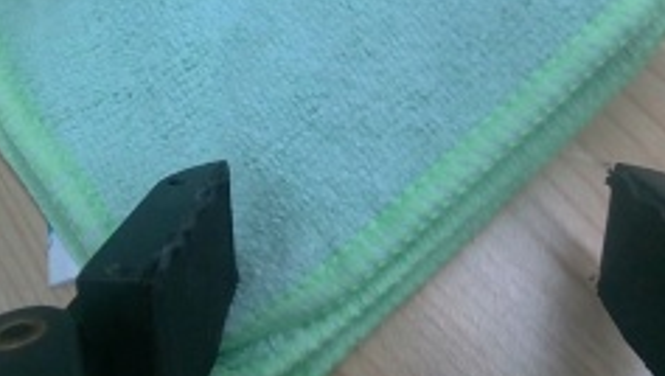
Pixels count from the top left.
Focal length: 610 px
Calculate the distance from the point at (357,91) to the point at (200,265). In inches, please.
2.0 inches

Which has the larger distance to the camera, the point at (366,290) or the point at (200,265)?
the point at (366,290)

I'd like to know which is nearer the camera: the point at (57,349) or the point at (498,352).
the point at (57,349)

What's the 3D distance the point at (23,298) to the cloth at (335,43) in inches?
3.0 inches

The point at (498,352) from the point at (57,349), distance in inches?
2.9 inches

